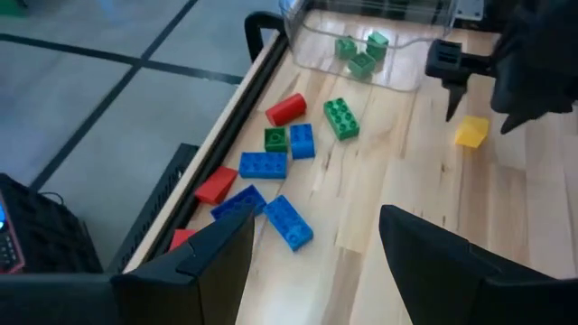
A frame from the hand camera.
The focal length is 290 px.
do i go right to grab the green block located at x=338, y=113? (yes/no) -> Yes
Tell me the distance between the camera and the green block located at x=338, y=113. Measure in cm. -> 43.9
